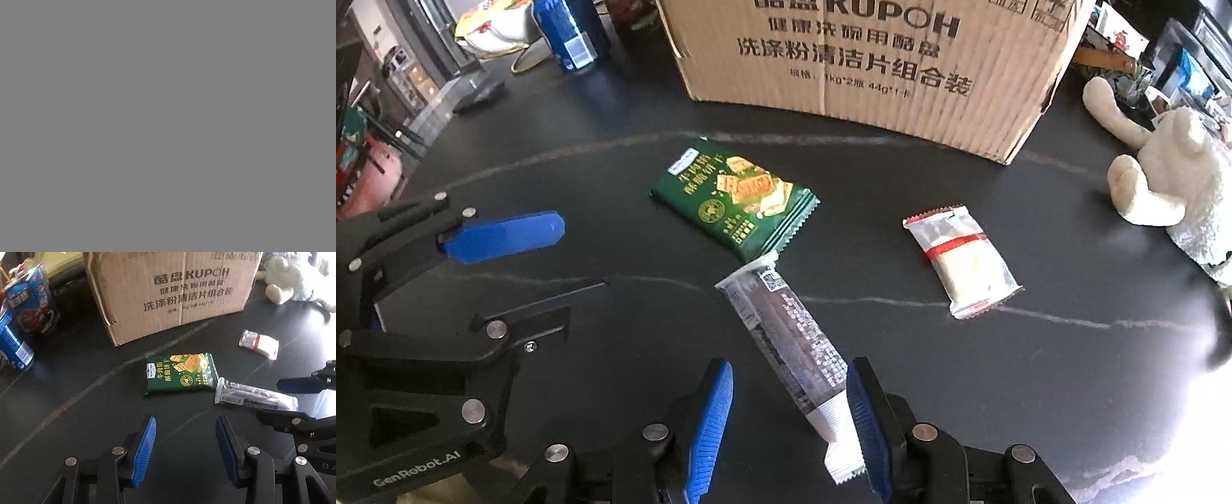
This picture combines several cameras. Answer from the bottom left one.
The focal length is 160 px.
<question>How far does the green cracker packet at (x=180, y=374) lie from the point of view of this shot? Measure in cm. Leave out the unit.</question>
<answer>18.9</answer>
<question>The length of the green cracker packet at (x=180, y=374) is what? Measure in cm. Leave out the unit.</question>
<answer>8.6</answer>
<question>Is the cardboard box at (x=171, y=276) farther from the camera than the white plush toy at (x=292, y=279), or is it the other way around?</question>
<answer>white plush toy</answer>
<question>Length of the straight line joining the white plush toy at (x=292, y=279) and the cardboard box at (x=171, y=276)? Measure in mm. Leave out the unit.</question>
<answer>329</answer>
